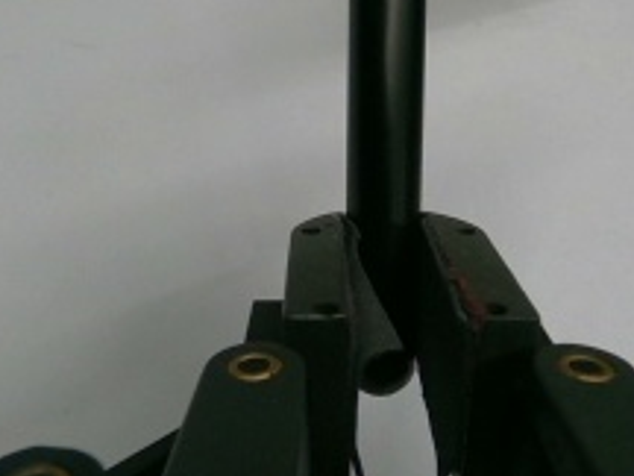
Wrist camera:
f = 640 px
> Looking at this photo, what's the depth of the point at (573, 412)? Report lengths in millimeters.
61
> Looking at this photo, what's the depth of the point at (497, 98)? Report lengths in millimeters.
194
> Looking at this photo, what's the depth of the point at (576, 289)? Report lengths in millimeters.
165
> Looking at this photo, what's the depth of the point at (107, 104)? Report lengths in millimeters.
165
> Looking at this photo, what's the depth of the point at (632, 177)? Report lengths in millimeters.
189
